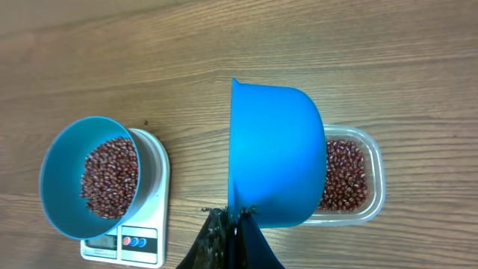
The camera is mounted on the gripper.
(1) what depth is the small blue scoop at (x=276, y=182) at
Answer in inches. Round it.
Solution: approx. 4in
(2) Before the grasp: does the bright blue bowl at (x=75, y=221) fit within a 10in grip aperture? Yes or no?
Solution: yes
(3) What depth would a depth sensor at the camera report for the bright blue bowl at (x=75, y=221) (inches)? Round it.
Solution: approx. 14in
